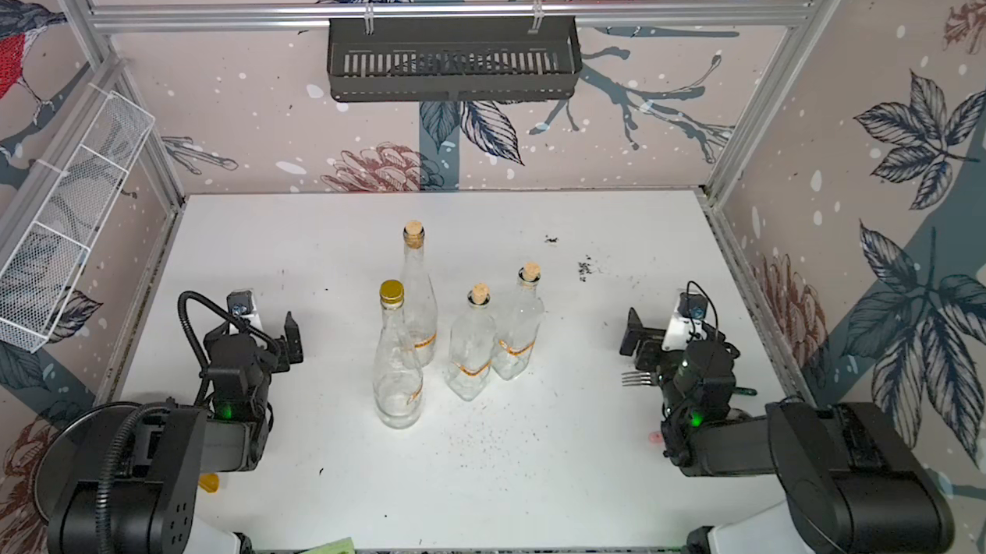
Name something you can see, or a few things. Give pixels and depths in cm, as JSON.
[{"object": "white wire mesh basket", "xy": [19, 312], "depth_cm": 72.8}, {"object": "small corked glass bottle", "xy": [469, 368], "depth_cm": 85.0}, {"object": "black hanging metal basket", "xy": [370, 59], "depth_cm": 95.2}]
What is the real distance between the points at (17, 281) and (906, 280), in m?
1.216
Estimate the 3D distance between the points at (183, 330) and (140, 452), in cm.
18.6
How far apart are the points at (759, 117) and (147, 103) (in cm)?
118.7
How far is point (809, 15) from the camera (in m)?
0.935
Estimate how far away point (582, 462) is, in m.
0.880
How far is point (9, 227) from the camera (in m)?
0.716
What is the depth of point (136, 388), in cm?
95.7
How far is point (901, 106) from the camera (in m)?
0.757
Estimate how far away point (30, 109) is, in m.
0.852
